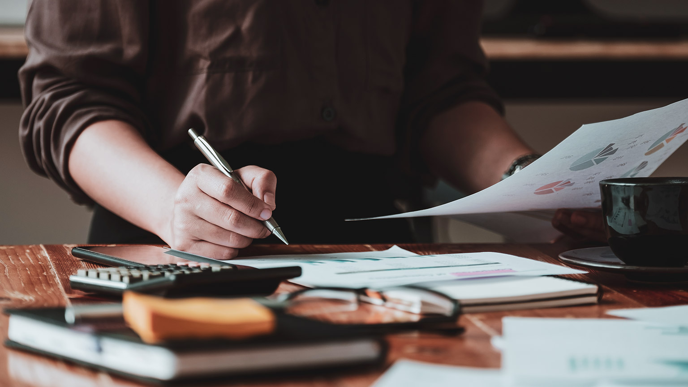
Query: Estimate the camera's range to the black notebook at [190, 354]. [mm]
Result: 549mm
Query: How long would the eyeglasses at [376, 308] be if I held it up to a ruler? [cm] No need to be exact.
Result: 13cm
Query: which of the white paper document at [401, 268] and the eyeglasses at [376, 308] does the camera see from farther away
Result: The white paper document
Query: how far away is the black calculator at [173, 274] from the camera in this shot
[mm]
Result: 722mm
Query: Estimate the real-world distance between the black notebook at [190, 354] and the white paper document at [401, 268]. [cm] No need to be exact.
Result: 34cm
